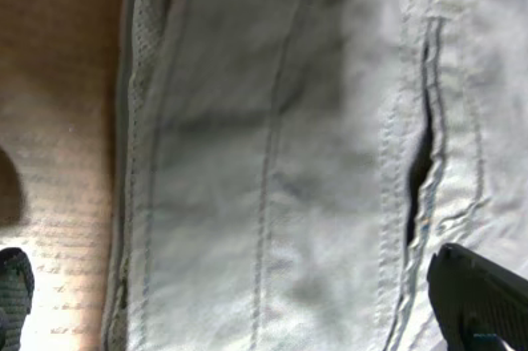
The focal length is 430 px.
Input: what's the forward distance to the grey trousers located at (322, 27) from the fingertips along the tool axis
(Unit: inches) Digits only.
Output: 2.7
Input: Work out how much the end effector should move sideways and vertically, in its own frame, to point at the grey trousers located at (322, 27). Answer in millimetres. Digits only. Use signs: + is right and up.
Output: [30, 36]
